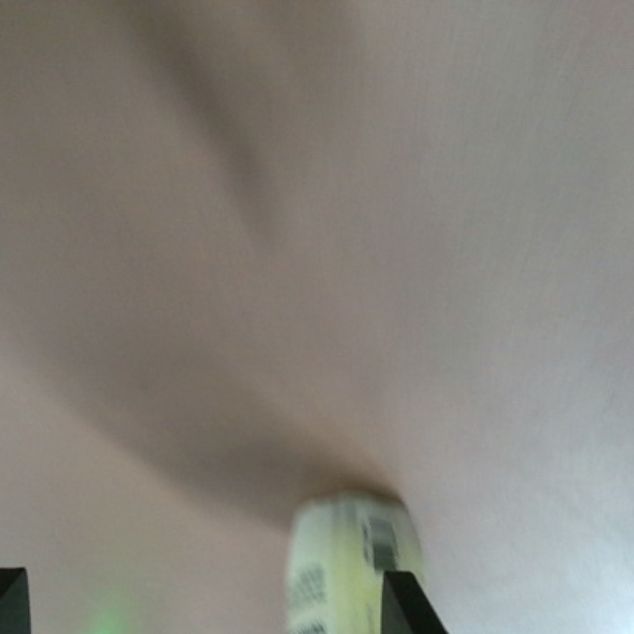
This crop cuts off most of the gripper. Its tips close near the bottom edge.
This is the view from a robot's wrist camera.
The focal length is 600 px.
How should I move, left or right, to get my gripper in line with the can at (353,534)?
Right
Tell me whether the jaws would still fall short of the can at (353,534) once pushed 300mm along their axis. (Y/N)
N
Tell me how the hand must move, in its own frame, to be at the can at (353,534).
67mm to the right, 32mm down, 145mm forward
